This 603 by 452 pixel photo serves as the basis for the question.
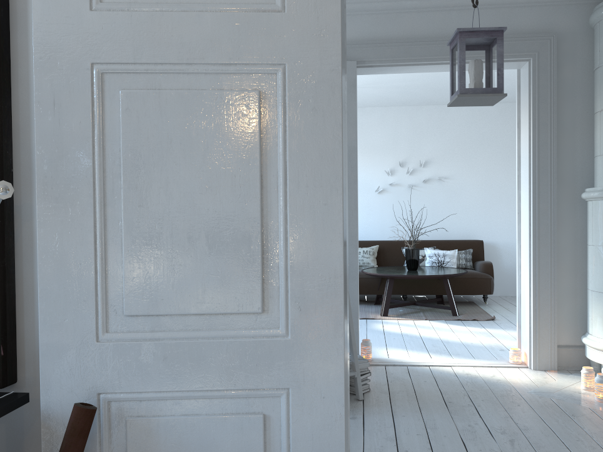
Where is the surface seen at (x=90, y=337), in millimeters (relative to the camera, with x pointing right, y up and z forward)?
(-460, -244, 1210)

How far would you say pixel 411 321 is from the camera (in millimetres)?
6199

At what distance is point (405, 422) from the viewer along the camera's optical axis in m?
3.10

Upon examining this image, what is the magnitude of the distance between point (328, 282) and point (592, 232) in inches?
129

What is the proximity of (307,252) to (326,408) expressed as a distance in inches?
13.9

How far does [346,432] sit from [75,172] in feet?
2.96

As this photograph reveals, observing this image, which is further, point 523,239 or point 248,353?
point 523,239

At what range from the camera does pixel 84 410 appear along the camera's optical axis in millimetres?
1143

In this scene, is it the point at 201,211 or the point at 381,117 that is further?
the point at 381,117

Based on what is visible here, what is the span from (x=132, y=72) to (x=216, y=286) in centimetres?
50

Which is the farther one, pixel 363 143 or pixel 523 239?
pixel 363 143

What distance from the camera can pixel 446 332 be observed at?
556cm

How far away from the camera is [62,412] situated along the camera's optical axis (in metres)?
1.21

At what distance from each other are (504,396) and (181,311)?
293 cm

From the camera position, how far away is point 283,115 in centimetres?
122

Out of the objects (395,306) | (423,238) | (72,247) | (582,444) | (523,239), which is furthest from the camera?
(423,238)

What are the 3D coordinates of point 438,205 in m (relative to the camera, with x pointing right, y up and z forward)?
(2.02, 0.30, 8.14)

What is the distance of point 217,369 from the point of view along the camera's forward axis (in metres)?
1.22

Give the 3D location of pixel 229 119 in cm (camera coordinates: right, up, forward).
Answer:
(-16, 23, 122)

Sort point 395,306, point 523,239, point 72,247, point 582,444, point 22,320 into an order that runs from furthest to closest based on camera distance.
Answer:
point 395,306 > point 523,239 > point 582,444 > point 22,320 > point 72,247

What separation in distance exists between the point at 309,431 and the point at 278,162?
60 centimetres

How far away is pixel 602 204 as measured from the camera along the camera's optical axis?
3727mm

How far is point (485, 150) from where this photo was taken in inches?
317
